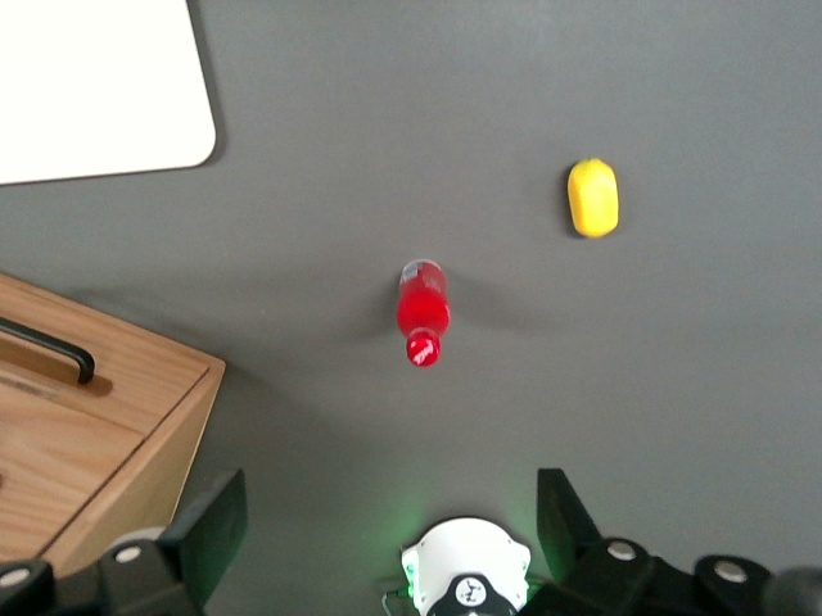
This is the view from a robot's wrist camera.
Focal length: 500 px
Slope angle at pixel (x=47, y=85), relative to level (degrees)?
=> 1
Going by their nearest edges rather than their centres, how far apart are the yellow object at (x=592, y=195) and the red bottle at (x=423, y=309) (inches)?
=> 5.7
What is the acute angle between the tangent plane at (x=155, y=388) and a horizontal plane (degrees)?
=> 89
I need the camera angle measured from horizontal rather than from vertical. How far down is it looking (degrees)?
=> 69
